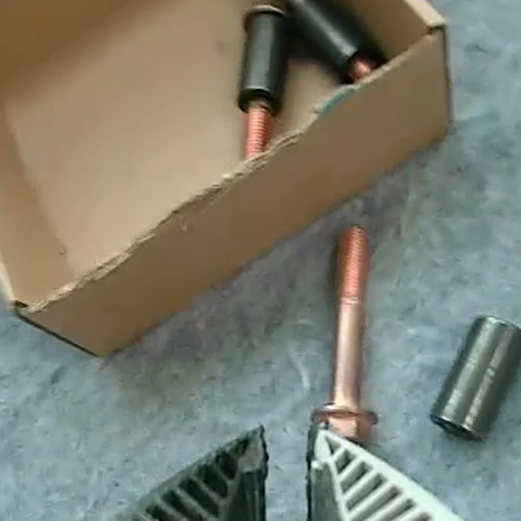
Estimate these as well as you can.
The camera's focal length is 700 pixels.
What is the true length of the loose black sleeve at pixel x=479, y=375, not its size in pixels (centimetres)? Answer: approx. 3.5 cm
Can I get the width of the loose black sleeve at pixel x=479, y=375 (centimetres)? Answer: approx. 1.6 cm
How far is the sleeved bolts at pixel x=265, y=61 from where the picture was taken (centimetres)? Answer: approx. 25.3 cm
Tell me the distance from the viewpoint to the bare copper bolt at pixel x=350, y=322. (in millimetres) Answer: approx. 220 mm
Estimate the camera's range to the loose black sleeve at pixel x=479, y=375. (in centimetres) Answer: approx. 19.8 cm
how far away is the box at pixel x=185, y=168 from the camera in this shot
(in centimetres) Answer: approx. 26.7 cm
